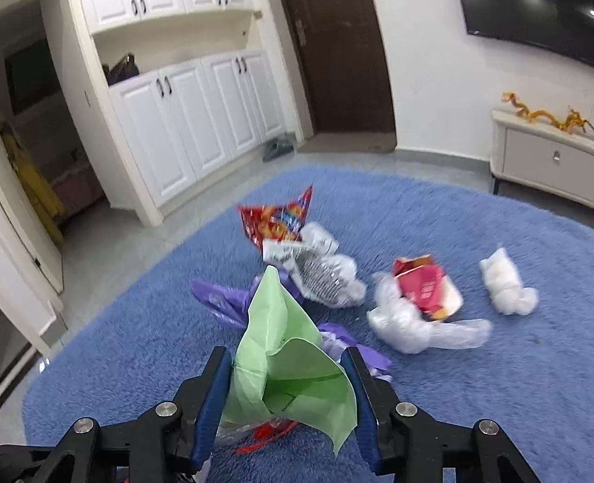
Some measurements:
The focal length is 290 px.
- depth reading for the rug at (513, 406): 125 mm.
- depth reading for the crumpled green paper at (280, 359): 99 mm.
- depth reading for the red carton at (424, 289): 197 mm.
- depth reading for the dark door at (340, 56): 2006 mm.
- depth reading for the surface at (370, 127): 2259 mm.
